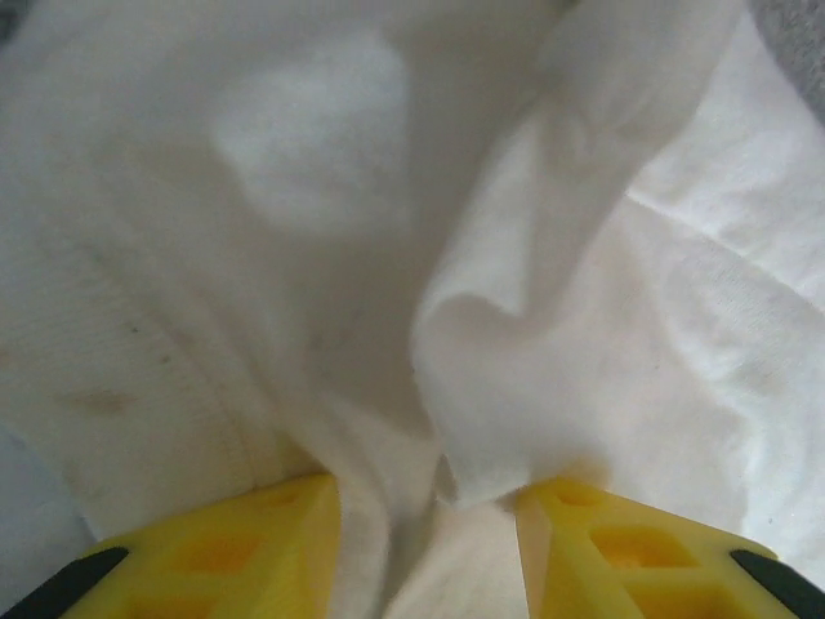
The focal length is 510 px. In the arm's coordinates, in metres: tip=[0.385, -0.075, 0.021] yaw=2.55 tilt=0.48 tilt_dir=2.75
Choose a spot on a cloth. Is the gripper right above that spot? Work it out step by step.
Cloth: pixel (445, 254)
Spot straight below the gripper: (414, 485)
Error right in the image ≈ 0.006 m
Error up in the image ≈ 0.044 m
Image right, in the arm's axes = (cos(yaw), sin(yaw)) = (cos(2.55), sin(2.55)) = (-0.830, 0.558)
Image up, in the arm's axes = (-sin(yaw), cos(yaw)) = (-0.558, -0.830)
Move = error right × image right + error up × image up = 0.006 × (-0.830, 0.558) + 0.044 × (-0.558, -0.830) = (-0.030, -0.033) m
Goal = tip + move = (0.385, -0.075) + (-0.030, -0.033) = (0.355, -0.108) m
Length of the move = √((-0.030)² + (-0.033)²) = 0.045 m
Lined up (within 0.02 m)? 0.045 ≥ 0.02, so no
